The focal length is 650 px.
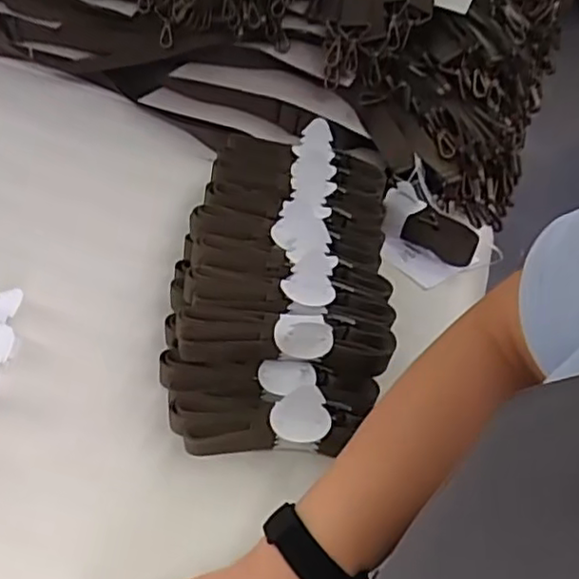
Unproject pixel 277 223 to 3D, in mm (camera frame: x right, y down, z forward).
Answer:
(-13, -66, 646)

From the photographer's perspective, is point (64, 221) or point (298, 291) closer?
point (298, 291)

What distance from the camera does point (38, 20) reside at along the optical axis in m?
0.97

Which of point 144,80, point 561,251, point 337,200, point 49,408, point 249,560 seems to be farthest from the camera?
point 144,80

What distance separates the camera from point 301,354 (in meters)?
0.56

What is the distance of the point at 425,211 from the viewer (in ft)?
2.60

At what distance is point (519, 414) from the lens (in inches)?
10.49

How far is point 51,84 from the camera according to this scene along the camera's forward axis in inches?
38.50

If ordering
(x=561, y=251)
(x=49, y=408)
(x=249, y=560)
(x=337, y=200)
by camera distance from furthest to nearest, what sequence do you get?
(x=337, y=200)
(x=49, y=408)
(x=249, y=560)
(x=561, y=251)

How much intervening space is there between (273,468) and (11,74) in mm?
769

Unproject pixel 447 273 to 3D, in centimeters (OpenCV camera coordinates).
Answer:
(18.5, -1.9, 77.2)

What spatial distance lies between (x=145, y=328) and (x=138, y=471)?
156mm

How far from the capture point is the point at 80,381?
601 mm

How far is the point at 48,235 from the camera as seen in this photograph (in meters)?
0.75

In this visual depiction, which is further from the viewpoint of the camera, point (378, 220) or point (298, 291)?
point (378, 220)

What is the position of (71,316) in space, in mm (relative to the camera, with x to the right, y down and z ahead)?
(-226, 28, 662)

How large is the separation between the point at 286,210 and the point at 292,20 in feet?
1.24

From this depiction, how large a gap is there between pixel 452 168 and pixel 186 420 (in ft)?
1.60

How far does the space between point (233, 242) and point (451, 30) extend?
1.556 feet

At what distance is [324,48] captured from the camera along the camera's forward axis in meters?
0.88

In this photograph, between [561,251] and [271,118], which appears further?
[271,118]

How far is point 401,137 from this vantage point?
2.820 ft

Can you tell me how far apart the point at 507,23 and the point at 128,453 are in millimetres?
749
